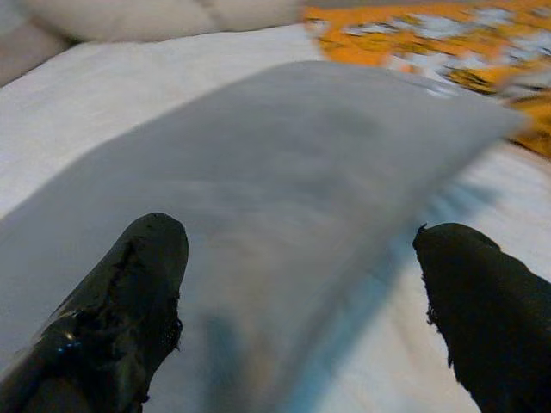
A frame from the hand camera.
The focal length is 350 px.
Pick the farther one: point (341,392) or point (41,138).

Looks like point (41,138).

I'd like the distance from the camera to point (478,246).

Depth: 8.3 centimetres.

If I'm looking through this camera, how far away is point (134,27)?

I'd say 89.2 centimetres.

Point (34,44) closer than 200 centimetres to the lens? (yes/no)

Yes.

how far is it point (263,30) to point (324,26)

14.9 centimetres or so.

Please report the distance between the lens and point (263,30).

It's about 85.1 centimetres away.

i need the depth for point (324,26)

Somewhere near 85.2 centimetres.

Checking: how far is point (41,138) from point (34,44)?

That's roughly 50.2 centimetres.

